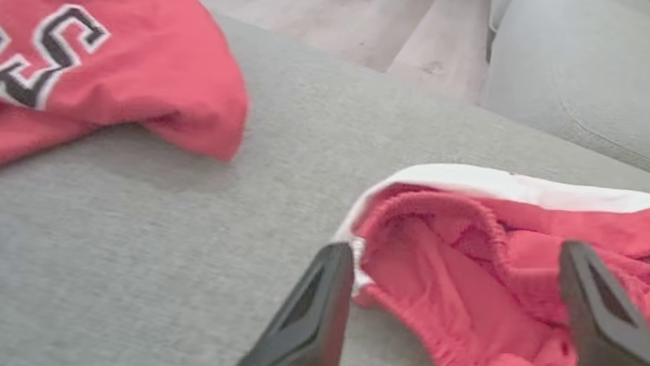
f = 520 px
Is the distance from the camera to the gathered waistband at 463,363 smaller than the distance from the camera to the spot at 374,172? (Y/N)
Y
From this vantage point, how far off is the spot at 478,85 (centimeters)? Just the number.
154.5
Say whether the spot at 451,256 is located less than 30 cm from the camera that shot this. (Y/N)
Y
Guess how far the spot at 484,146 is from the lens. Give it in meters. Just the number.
0.335
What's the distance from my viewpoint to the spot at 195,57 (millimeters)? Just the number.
253
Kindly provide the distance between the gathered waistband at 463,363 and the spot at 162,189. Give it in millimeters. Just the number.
142
